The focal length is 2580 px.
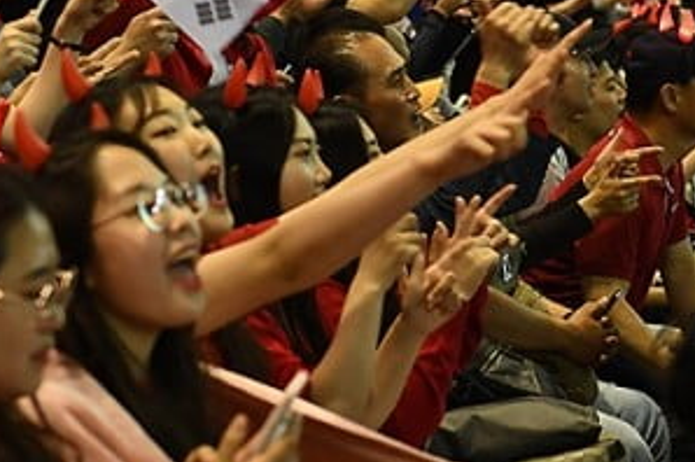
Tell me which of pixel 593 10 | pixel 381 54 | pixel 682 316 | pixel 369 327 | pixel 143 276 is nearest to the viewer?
pixel 143 276

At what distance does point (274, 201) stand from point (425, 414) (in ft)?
1.30

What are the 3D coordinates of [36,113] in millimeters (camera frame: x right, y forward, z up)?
(-435, 3651, 165)

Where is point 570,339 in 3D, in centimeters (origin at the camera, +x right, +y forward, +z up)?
(41, 475, -20)

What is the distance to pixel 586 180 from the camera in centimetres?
504

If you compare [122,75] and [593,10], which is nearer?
[122,75]

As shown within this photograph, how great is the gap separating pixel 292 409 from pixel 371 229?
69 centimetres

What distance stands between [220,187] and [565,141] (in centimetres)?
274

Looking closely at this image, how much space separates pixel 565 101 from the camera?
230 inches

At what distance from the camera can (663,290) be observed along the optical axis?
20.2 ft

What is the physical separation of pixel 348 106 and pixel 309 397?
101 cm

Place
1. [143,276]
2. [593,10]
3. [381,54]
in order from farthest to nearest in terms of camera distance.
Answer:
[593,10] → [381,54] → [143,276]

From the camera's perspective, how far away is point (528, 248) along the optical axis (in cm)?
502

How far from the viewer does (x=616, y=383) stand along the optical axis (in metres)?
5.65

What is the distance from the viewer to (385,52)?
15.7 feet

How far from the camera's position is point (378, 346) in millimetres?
3597

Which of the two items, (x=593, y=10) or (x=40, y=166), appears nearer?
(x=40, y=166)

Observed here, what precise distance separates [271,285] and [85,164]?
0.44 m

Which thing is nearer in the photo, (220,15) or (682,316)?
(220,15)

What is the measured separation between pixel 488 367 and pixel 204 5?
1236 millimetres

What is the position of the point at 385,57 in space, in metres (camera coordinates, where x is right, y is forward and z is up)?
(0.07, 4.78, 0.32)

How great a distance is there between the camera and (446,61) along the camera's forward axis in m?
6.94

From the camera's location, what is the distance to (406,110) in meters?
4.78
